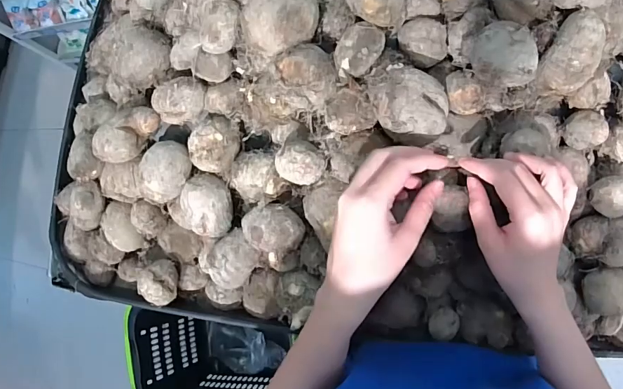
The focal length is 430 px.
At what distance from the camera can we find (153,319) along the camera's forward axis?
118.8 cm

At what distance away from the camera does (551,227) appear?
281 mm

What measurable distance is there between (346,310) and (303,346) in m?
0.057

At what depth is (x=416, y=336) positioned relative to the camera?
44.1cm

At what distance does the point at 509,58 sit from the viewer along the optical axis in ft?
0.977

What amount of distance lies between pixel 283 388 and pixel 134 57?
1.188 ft

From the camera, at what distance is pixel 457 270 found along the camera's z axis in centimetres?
42.1

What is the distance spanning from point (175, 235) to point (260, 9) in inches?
10.74

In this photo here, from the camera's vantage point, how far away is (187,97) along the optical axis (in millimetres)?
409

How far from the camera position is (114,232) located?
1.565 feet

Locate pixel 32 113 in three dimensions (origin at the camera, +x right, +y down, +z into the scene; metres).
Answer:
(-1.422, -0.435, 1.824)

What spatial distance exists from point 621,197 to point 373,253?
0.238 m

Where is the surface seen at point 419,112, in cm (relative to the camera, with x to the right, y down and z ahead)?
(8.0, -6.2, 31.3)

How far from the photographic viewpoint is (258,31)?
1.107 ft

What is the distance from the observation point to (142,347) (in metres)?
1.139

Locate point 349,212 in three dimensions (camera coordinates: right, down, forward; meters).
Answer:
(0.026, 0.012, 0.300)
